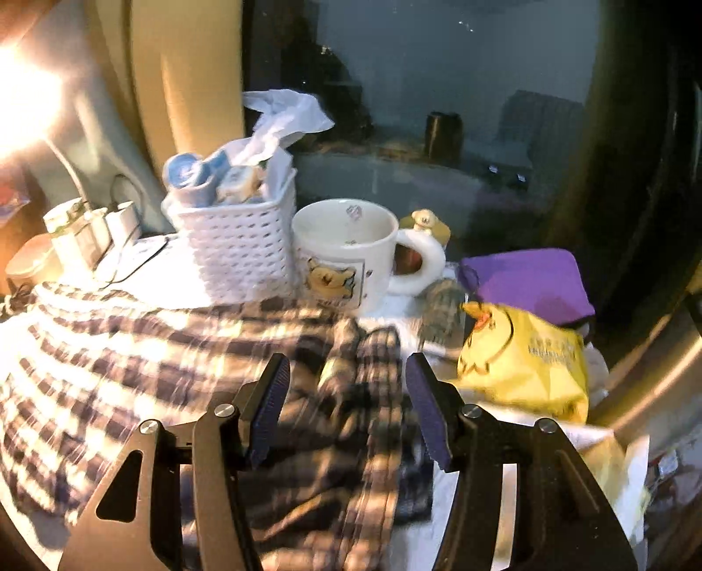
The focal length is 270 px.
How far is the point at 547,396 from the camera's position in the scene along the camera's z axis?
0.13 metres

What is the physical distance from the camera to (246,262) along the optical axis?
0.686ft

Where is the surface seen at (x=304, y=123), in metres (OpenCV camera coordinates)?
(-0.039, -0.156, 0.218)

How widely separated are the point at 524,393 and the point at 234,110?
0.33 meters

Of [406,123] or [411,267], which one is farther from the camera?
[406,123]

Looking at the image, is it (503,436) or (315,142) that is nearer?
(503,436)

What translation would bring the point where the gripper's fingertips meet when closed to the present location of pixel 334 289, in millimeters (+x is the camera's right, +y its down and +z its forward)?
(-11, -37, 96)

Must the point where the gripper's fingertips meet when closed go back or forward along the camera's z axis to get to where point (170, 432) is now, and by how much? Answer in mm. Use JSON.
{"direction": "back", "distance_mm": 65}

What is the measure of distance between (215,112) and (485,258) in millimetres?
325

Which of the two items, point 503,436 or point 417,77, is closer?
point 503,436

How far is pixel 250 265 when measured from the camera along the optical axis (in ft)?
0.69

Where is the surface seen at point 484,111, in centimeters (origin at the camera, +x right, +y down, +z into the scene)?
(18.6, -23.8, 27.0)

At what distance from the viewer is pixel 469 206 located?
366 mm

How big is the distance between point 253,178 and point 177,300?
0.15 metres

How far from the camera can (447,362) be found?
209 millimetres

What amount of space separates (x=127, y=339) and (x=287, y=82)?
295mm

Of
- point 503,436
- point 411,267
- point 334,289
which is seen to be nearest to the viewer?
point 503,436

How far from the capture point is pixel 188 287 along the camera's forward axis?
251mm

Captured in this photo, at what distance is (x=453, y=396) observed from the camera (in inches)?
3.22

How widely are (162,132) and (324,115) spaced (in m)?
0.18

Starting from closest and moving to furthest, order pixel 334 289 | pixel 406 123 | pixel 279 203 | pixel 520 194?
1. pixel 279 203
2. pixel 334 289
3. pixel 406 123
4. pixel 520 194

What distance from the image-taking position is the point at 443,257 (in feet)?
0.76

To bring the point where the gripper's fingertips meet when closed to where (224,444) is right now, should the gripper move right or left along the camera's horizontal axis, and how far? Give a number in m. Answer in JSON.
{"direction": "left", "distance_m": 0.035}

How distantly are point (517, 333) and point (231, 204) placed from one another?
0.720ft

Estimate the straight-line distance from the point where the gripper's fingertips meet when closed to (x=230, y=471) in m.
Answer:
0.08

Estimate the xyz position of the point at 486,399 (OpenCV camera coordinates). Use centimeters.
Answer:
(9.4, 7.4, 15.3)

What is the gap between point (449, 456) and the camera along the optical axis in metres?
0.06
